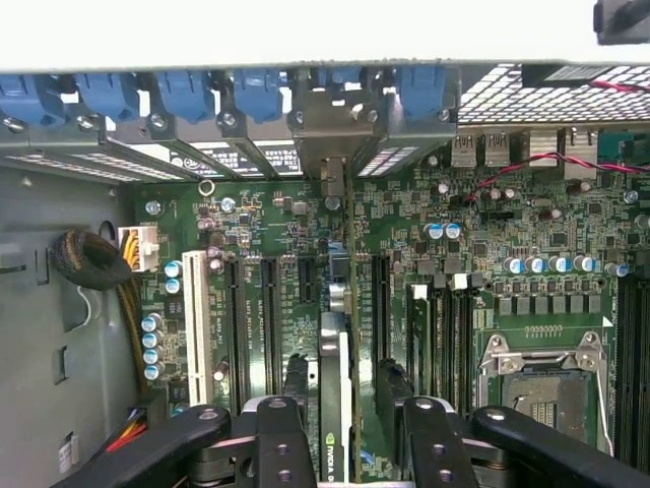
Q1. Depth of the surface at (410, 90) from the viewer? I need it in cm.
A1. Somewhere near 10.1 centimeters.

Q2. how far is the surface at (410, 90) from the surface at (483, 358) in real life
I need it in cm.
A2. Around 17.8 centimeters.

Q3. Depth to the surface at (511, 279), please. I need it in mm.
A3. I'd estimate 227 millimeters.

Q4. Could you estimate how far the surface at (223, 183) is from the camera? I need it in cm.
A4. 22.1 centimeters from the camera.

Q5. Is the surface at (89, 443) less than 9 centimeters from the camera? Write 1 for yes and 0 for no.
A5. 0

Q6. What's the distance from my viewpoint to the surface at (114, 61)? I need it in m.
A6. Around 0.073 meters.

